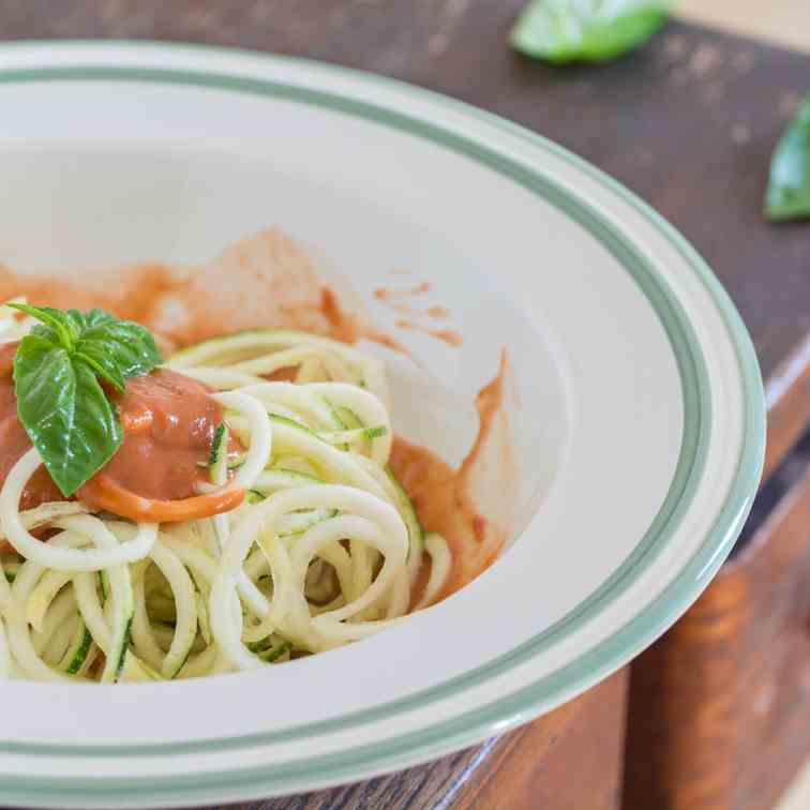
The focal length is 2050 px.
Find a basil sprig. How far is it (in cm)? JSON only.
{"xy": [76, 387], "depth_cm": 55.7}
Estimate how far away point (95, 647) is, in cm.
57.8
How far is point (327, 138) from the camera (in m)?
0.705
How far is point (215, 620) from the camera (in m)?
0.560
